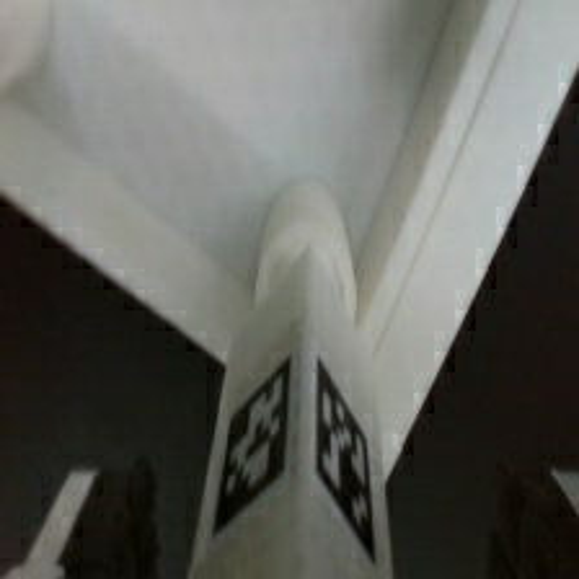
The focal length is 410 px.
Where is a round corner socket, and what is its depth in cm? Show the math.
Location: (306, 215)
Edges: (262, 241), (349, 252)
Size in the image = √((349 - 262)² + (252 - 241)²) = 88 px
True size ≈ 3.0 cm
Depth = focal length · true size / size in the image = 410 · 3.0 / 88 = 14.0 cm
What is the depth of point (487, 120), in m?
0.117
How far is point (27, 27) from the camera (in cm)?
13.1
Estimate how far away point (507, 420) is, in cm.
17.9
